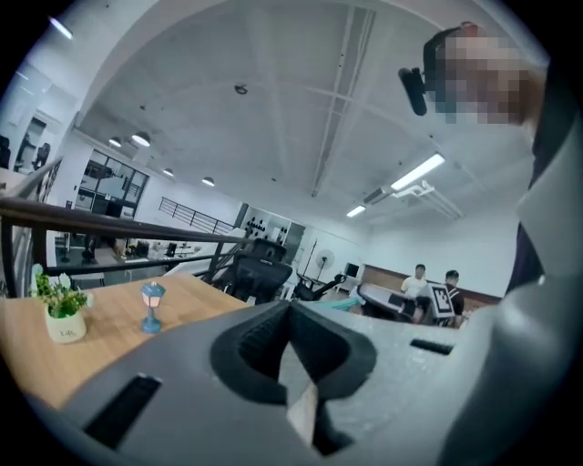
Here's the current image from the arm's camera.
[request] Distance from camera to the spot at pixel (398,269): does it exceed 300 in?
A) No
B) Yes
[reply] A
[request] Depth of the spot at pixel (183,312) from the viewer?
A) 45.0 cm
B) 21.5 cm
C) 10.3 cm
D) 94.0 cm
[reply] A
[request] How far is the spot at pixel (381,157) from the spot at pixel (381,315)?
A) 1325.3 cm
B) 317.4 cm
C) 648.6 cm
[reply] B
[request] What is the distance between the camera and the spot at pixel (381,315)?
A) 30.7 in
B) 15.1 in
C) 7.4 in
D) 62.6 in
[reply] C
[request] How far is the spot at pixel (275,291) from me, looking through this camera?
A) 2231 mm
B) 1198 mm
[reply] B
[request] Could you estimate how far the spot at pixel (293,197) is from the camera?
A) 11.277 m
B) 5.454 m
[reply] B
